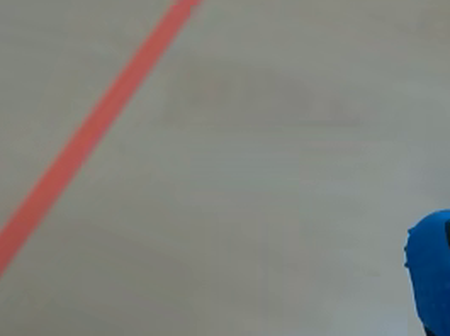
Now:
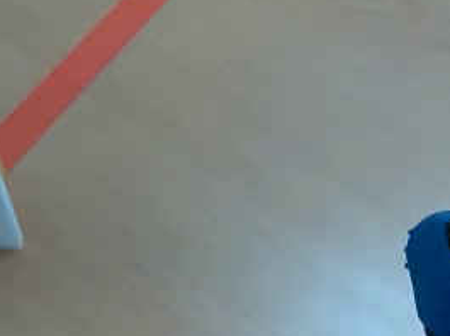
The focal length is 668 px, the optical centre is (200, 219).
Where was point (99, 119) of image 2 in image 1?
[48, 252]
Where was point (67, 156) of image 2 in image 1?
[24, 287]
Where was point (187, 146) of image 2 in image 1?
[123, 257]
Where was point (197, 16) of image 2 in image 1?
[123, 152]
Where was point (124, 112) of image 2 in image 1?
[69, 242]
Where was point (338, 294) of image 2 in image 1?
out of view
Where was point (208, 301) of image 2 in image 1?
out of view
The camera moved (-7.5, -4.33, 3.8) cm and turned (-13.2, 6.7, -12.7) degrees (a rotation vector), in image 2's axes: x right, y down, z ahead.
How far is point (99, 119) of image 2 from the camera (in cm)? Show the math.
In image 1: (48, 252)
Lens distortion: small
Without the rotation = (48, 252) rotated by (13.2, -6.7, 12.7) degrees = (-27, 51)
Disparity in x = -27 − 99 = -126 px
Pixels from centre = -27 − 200 = -227 px
Depth = (focal length × move right − pixels from centre × move ahead) ÷ disparity = (668 × (-7.5) − (-227) × 3.8) ÷ (-126) = (-5010 − (-862.6)) ÷ (-126) = -4147.4 ÷ (-126) = 32.9 cm
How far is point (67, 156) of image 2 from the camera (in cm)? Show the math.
In image 1: (24, 287)
Lens distortion: small
Without the rotation = (24, 287) rotated by (13.2, -6.7, 12.7) degrees = (-58, 81)
Disparity in x = -58 − 67 = -125 px
Pixels from centre = -58 − 200 = -258 px
Depth = (focal length × move right − pixels from centre × move ahead) ÷ disparity = (668 × (-7.5) − (-258) × 3.8) ÷ (-125) = (-5010 − (-980.4)) ÷ (-125) = -4029.6 ÷ (-125) = 32.2 cm
